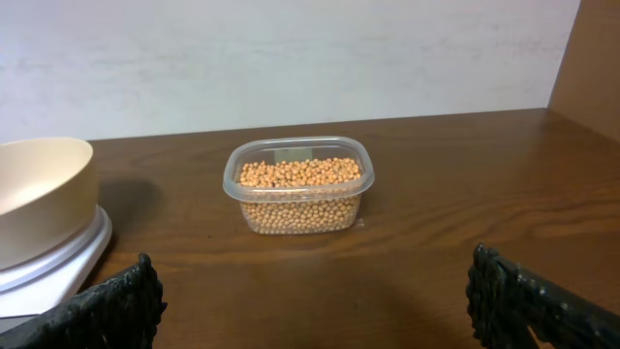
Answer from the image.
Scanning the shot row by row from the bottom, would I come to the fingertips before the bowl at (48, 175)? Yes
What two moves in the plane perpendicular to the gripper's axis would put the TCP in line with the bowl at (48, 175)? Left by 29.9 centimeters; down by 8.1 centimeters
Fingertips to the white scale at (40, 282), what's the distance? 31.2 centimeters
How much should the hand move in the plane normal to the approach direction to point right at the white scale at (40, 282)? Left by 24.2 centimeters; down by 13.6 centimeters
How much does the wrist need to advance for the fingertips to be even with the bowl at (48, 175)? 25.0 centimeters
